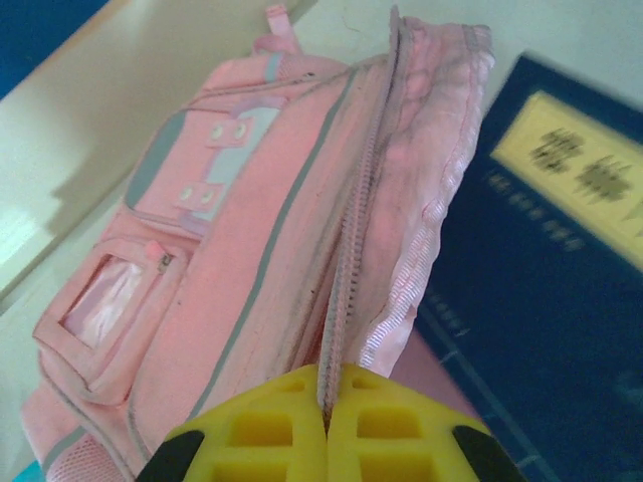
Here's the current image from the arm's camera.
Input: Estimate the camera's range to the surface at [53, 72]. Use a full sentence.
Output: From the look of it, the surface at [53, 72] is 14.8 inches from the camera.
Input: Checking: how far is the surface at [25, 441] from my camera right now? Use a full sentence.
Output: Along the camera's viewing axis, the surface at [25, 441] is 14.3 inches out.
Input: Which is nearer in depth, the surface at [513, 448] or the surface at [50, 263]? Use a full sentence.
Output: In the depth comparison of the surface at [513, 448] and the surface at [50, 263], the closer one is the surface at [513, 448].
Input: What depth would a depth sensor at the camera report for the surface at [246, 50]? Use a full sentence.
Output: The camera sees the surface at [246, 50] at a depth of 20.0 inches.
Input: Check: the surface at [17, 359] nearer than 30 inches to camera? True or false?
Output: True.
Input: how far the surface at [513, 448] from the surface at [149, 103]
Use a full sentence.
Output: From the surface at [513, 448] to the surface at [149, 103] it is 18.8 inches.
